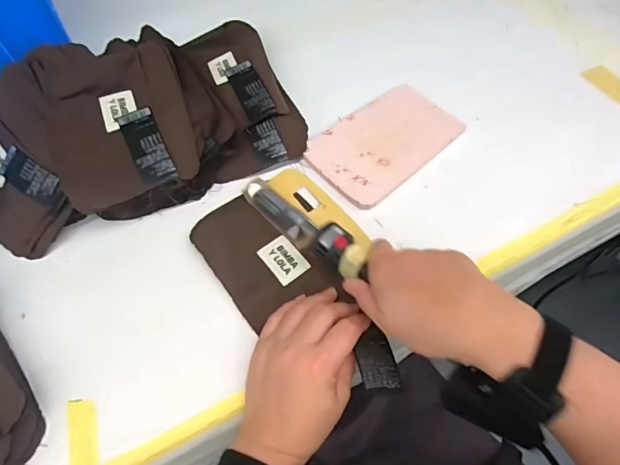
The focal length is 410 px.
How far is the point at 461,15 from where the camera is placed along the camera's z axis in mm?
641

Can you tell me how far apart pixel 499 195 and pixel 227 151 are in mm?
307

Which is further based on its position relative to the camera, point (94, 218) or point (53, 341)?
point (94, 218)

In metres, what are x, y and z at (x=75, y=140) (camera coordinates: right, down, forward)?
(-0.246, -0.097, 0.436)

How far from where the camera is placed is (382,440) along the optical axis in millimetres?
488

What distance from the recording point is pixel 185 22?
2.795ft

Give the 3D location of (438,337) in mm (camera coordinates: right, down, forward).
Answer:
(89, 73, 287)

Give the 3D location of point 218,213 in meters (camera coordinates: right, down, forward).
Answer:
(-0.101, -0.022, 0.461)

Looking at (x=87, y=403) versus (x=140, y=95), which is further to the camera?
(x=140, y=95)

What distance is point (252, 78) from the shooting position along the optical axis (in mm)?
511

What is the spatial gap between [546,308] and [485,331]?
1310 mm

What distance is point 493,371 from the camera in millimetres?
270

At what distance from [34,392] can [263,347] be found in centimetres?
21.7

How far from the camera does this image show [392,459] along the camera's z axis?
0.461 m

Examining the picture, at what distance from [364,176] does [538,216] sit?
0.630 feet

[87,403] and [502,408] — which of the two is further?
[87,403]

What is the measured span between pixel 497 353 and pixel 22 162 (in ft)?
1.618

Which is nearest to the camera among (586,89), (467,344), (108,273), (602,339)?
(467,344)

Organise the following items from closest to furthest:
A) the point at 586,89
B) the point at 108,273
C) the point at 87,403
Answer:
the point at 87,403, the point at 108,273, the point at 586,89

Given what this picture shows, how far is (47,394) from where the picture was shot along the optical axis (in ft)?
1.232

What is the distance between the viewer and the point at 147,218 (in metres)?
0.465

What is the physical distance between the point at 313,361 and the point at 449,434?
23.4cm

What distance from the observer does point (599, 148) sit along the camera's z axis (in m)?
0.486
